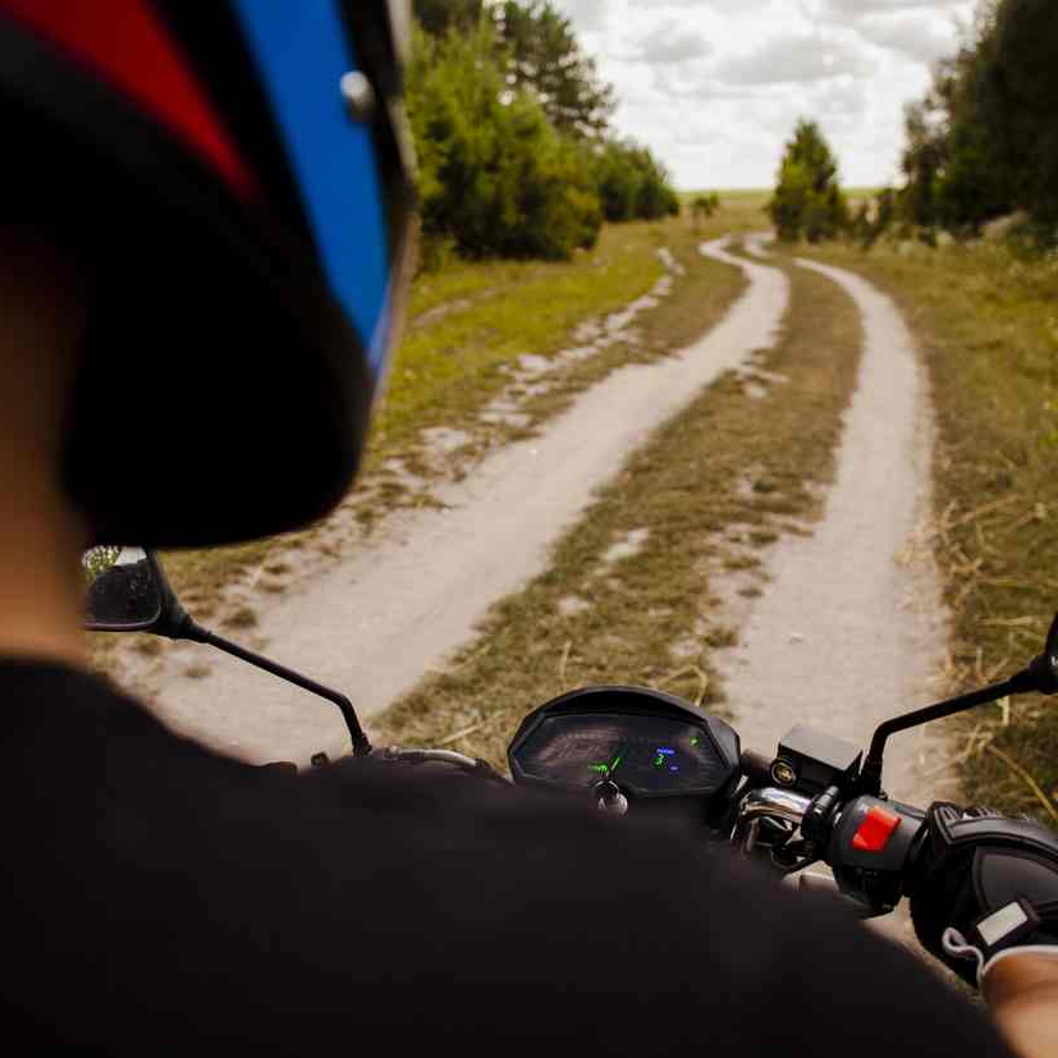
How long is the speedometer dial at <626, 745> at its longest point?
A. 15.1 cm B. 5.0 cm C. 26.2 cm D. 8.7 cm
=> A
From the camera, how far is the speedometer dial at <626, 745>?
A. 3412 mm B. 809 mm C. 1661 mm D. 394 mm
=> B
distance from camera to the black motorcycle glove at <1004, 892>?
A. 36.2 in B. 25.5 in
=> B
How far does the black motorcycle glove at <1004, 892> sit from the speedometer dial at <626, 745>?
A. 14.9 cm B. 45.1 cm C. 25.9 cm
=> C
